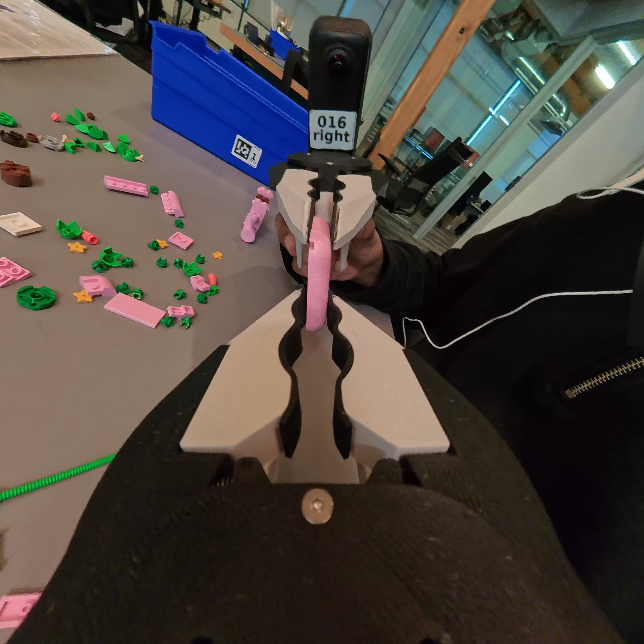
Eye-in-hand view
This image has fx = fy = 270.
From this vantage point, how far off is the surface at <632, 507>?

about 6.0 in

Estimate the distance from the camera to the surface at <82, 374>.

about 5.9 in

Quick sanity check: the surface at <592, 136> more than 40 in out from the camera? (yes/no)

yes

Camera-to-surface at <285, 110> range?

about 21.2 in

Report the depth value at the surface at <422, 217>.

about 182.3 in

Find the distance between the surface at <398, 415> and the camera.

about 2.8 in

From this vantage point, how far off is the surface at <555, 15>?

about 112.0 in

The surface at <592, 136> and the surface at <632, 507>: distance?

about 125.6 in

